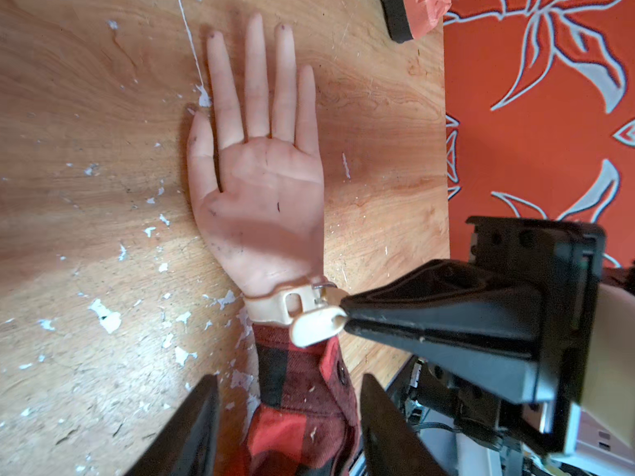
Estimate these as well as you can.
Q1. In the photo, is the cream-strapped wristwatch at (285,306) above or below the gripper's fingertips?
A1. Above.

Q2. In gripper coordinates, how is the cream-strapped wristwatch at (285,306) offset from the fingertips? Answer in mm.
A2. 1 to the left, 26 down, 69 forward

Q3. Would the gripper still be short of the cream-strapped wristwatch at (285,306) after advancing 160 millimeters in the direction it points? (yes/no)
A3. No.

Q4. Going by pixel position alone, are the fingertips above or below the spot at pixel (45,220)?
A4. Below.

